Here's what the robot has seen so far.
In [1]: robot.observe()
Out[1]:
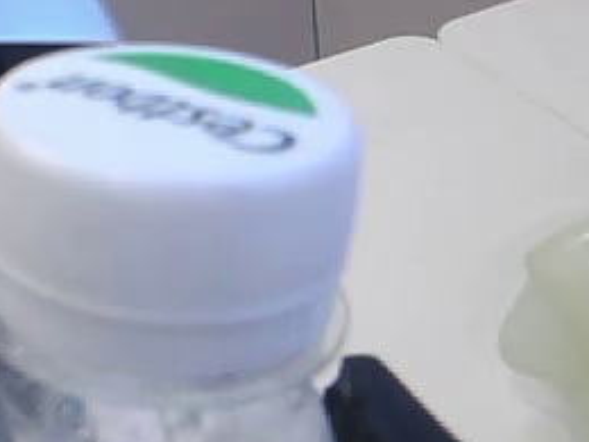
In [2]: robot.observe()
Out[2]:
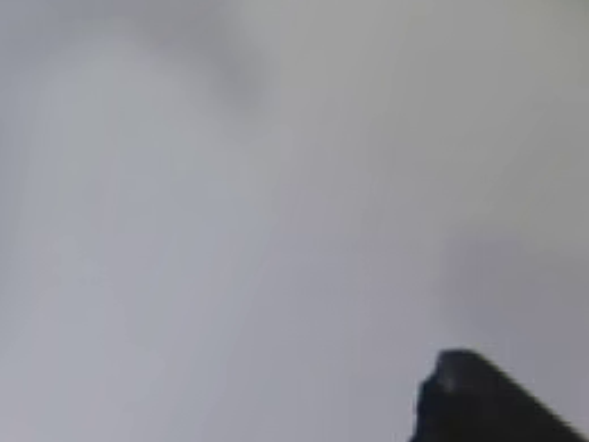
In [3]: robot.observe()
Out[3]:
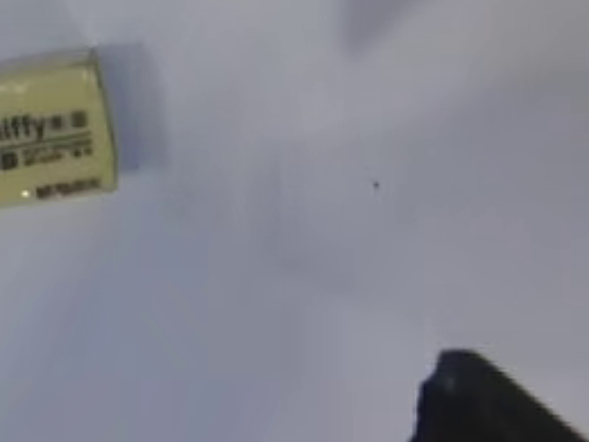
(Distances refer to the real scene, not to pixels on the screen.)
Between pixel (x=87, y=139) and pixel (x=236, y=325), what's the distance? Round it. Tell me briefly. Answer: As the crow flies, pixel (x=87, y=139) to pixel (x=236, y=325) is 5cm.
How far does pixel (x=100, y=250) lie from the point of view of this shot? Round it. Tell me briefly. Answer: Along the camera's viewing axis, pixel (x=100, y=250) is 19cm out.
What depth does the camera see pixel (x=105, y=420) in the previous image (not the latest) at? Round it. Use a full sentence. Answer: The z-distance from the camera to pixel (x=105, y=420) in the previous image (not the latest) is 30cm.
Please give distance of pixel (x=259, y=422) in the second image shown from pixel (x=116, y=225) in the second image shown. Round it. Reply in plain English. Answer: Straight-line distance, pixel (x=259, y=422) in the second image shown to pixel (x=116, y=225) in the second image shown: 7cm.
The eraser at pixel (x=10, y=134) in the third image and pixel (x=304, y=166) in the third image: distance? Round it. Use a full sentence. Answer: Between the eraser at pixel (x=10, y=134) in the third image and pixel (x=304, y=166) in the third image, the distance is 5cm.
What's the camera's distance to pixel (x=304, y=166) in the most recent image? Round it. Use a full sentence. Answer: The depth of pixel (x=304, y=166) in the most recent image is 19cm.
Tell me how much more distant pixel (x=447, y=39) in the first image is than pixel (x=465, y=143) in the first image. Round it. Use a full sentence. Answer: Along the depth axis, pixel (x=447, y=39) in the first image lies beyond pixel (x=465, y=143) in the first image by 13cm.
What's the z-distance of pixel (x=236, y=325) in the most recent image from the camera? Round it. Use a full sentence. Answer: The distance from the camera to pixel (x=236, y=325) in the most recent image is 20cm.
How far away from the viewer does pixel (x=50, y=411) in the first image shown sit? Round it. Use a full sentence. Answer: The distance from the camera to pixel (x=50, y=411) in the first image shown is 9cm.
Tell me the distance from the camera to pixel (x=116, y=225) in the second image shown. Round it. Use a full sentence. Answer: The estimated depth of pixel (x=116, y=225) in the second image shown from the camera is 30cm.
